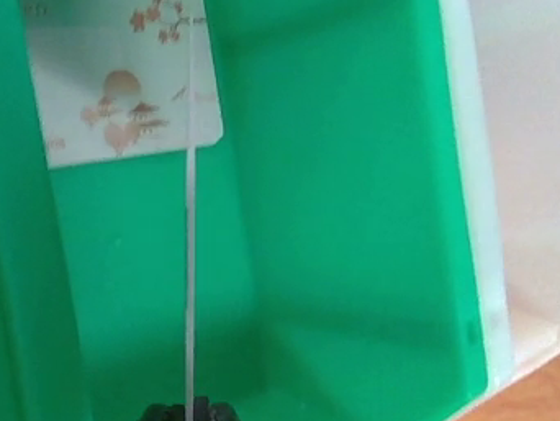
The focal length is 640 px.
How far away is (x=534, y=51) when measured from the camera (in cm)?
26.7

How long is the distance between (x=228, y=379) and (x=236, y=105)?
90 millimetres

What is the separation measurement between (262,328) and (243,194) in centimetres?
4.6

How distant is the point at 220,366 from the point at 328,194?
0.221 feet

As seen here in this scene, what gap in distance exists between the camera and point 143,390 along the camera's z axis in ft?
0.625

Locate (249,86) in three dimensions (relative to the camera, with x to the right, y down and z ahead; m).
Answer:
(-0.010, -0.040, 0.207)

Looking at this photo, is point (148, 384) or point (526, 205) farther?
point (526, 205)

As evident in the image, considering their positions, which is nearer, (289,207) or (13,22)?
(13,22)

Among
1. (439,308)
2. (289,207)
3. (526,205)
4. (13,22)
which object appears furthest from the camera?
(526,205)

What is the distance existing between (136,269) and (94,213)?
22 mm

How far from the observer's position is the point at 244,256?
0.218 m

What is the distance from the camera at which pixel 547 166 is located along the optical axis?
0.272 metres

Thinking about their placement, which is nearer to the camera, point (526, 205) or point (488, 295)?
point (488, 295)

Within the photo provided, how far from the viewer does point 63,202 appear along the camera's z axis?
175 millimetres

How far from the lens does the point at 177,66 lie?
197mm

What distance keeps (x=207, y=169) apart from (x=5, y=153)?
0.120 m

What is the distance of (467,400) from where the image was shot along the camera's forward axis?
0.174 m

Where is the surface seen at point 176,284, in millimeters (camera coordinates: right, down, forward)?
(-33, 23, 200)

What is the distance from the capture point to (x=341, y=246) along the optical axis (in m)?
0.192

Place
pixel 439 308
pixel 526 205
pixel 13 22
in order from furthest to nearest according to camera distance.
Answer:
pixel 526 205 → pixel 439 308 → pixel 13 22

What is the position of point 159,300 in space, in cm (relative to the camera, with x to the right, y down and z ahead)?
(-3.7, 2.8, 19.6)

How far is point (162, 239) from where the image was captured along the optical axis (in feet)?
0.646
